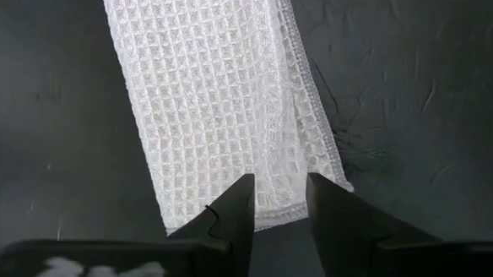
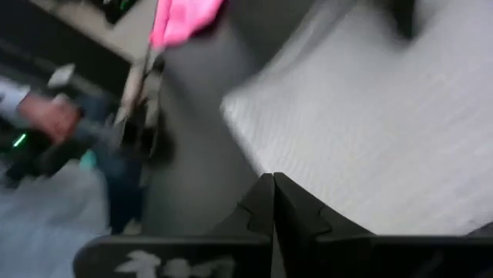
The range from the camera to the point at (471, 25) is 0.16 m.
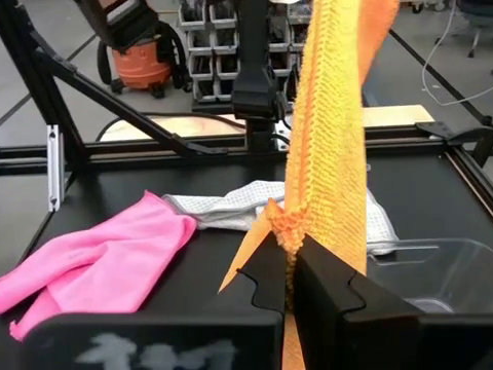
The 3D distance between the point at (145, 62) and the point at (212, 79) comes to 0.69 m.
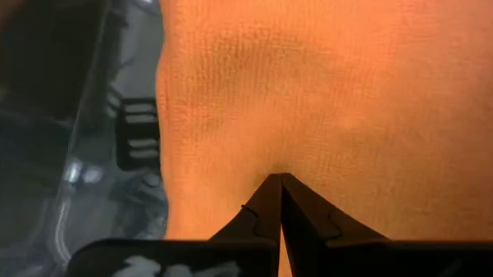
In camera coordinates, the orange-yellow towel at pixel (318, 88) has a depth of 0.11 m.
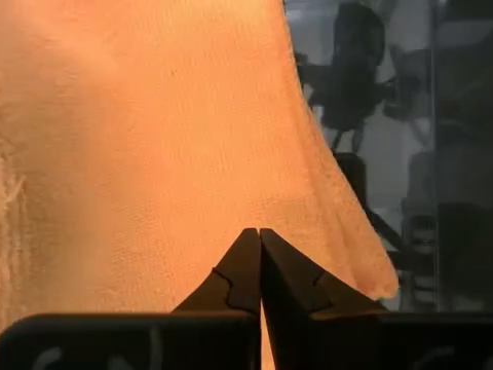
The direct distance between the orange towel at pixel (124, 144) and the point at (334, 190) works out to 0.09 m.
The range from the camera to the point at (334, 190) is 0.13 m.
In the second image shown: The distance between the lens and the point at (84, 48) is 2.11 m.
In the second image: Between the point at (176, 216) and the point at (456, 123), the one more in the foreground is the point at (456, 123).
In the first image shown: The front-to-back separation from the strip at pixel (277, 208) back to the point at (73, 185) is 0.04 m.
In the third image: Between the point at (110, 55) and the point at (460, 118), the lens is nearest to the point at (460, 118).
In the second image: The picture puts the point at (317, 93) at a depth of 0.21 m.
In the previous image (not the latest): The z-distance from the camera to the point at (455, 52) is 0.11 m.
